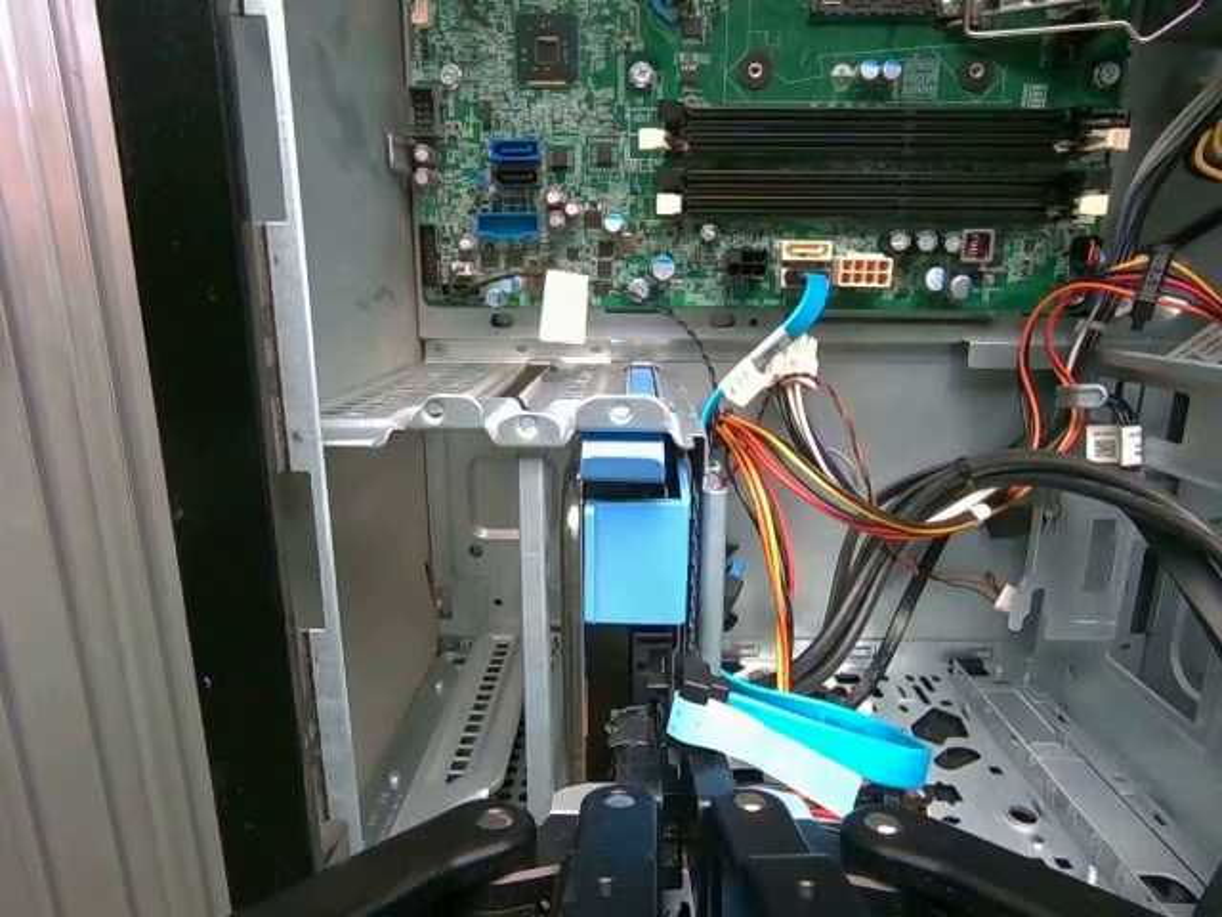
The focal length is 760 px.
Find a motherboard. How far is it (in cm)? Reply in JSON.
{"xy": [694, 153], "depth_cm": 25.9}
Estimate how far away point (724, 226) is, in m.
0.270
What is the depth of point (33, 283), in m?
0.301
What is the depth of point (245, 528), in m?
0.137
